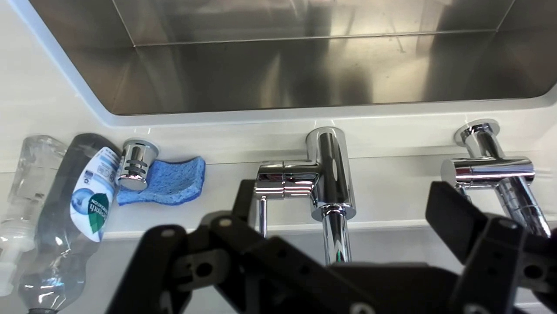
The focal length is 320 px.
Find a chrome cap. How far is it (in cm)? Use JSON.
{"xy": [138, 163], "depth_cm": 40.2}
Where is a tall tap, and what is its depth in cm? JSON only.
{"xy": [332, 174], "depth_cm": 37.6}
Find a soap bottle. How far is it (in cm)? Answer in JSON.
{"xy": [89, 192], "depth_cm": 36.9}
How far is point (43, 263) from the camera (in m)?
0.33
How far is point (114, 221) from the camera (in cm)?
42.4
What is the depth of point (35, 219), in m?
0.37
